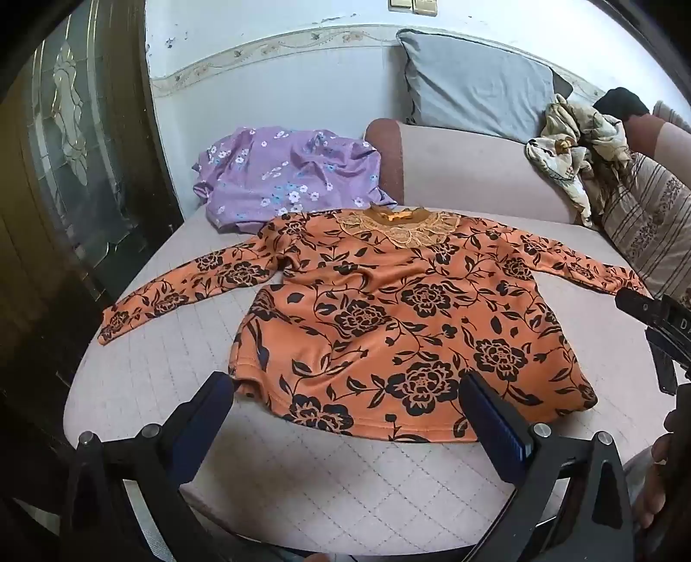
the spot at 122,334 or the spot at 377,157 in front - the spot at 122,334
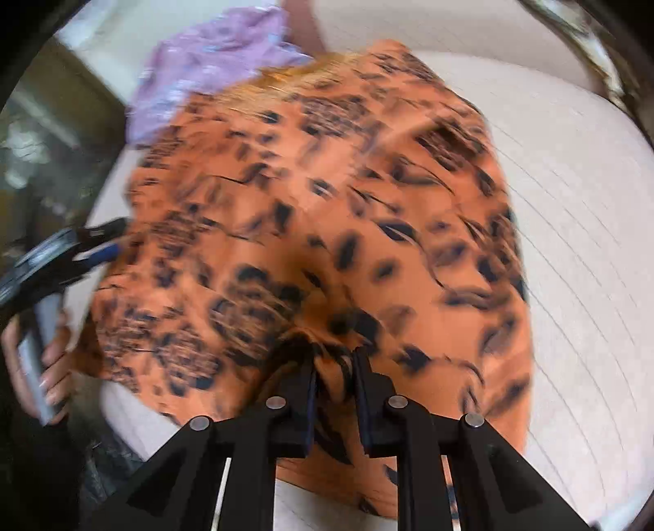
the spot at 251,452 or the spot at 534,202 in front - the spot at 251,452
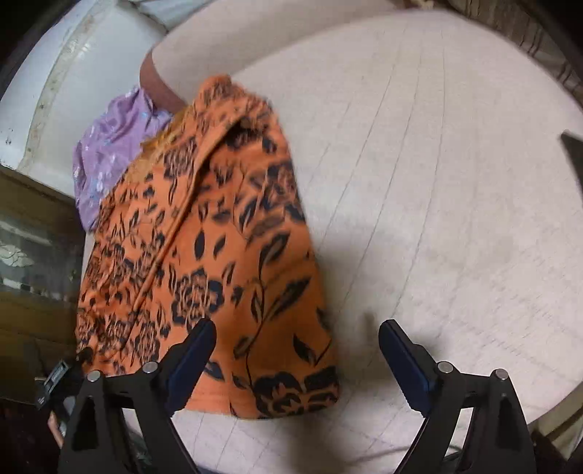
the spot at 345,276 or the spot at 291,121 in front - the spot at 345,276
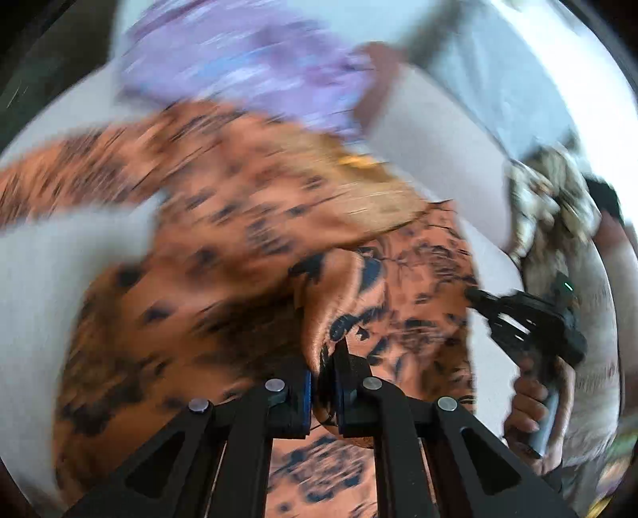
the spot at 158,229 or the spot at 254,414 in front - the spot at 254,414
